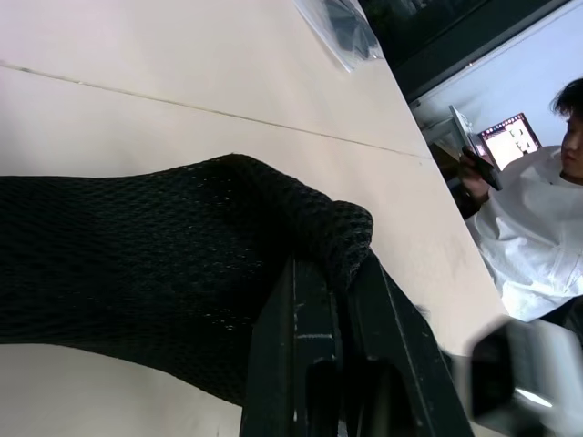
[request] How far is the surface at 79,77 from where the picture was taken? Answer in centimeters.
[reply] 18.6
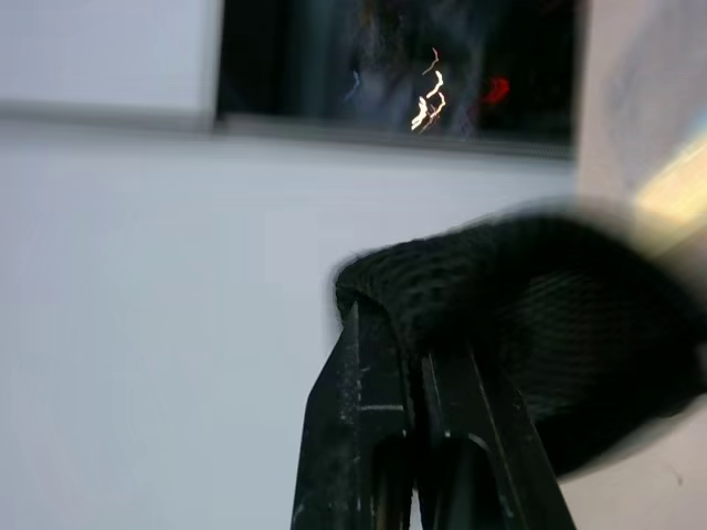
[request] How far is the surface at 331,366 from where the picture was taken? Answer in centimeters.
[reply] 6.8
